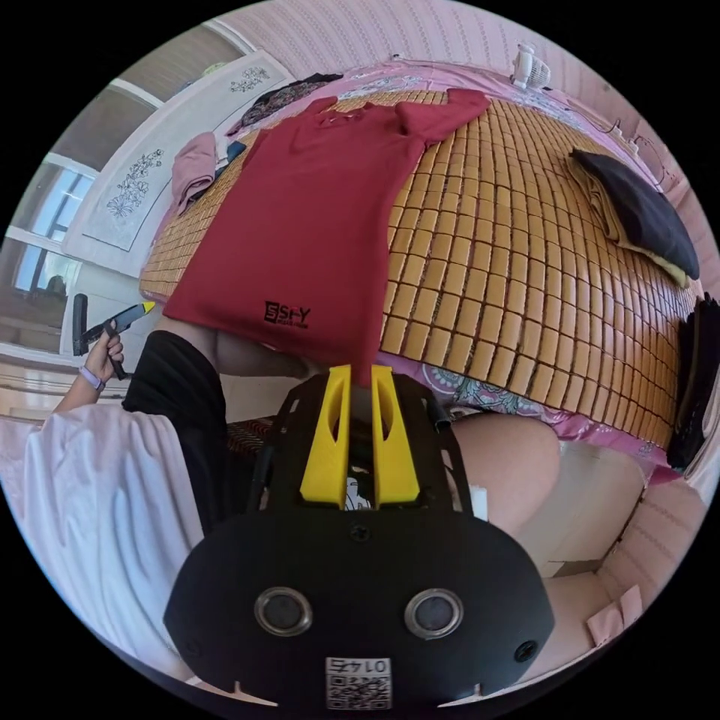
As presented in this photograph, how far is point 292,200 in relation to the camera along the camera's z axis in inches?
10.47

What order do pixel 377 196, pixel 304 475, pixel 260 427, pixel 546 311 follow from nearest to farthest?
1. pixel 304 475
2. pixel 546 311
3. pixel 377 196
4. pixel 260 427

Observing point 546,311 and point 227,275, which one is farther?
point 227,275

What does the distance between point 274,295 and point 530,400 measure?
0.324 m

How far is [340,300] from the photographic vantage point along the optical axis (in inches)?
9.08

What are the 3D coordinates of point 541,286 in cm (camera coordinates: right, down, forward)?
(19.2, -8.3, 16.3)

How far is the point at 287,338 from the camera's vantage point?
0.266 m

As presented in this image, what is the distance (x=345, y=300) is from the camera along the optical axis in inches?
9.01

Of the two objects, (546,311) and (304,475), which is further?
(546,311)

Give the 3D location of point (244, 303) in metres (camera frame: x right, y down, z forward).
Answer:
(-0.170, -0.091, 0.273)

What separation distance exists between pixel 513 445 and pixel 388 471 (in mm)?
188

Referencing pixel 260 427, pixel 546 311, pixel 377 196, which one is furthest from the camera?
pixel 260 427

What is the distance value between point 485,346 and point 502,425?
89 mm

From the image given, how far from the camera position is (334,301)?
0.763ft

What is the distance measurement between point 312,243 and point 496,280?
8.93 inches

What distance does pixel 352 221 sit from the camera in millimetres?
234

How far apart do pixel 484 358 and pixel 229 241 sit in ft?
1.402

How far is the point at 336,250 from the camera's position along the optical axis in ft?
0.776

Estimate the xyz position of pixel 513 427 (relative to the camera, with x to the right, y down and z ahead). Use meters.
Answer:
(0.162, 0.066, 0.182)

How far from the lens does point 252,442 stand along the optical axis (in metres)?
0.323

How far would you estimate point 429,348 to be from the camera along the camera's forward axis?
19.7 cm

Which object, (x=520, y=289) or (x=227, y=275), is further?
(x=227, y=275)

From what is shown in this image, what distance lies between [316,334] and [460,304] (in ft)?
0.532
